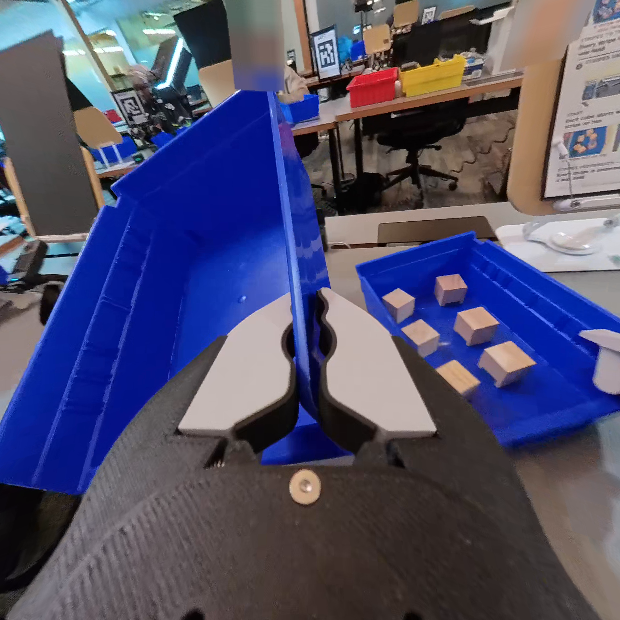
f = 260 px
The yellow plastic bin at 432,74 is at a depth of 1.37 m.
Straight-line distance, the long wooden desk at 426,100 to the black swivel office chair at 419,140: 0.63 m.
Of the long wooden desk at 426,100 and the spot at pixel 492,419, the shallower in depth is the spot at pixel 492,419.
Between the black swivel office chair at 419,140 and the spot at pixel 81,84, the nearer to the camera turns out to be the black swivel office chair at 419,140.
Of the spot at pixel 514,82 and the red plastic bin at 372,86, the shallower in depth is the spot at pixel 514,82.
